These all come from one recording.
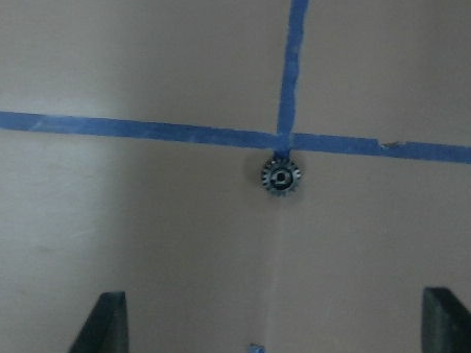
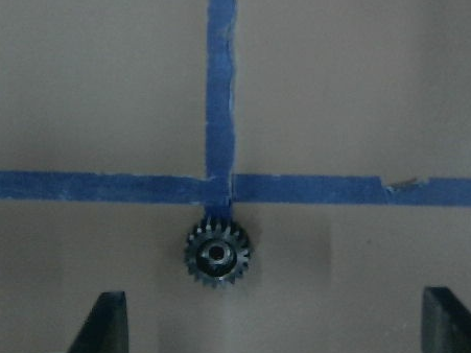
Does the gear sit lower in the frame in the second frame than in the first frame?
Yes
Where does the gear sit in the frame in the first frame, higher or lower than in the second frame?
Higher
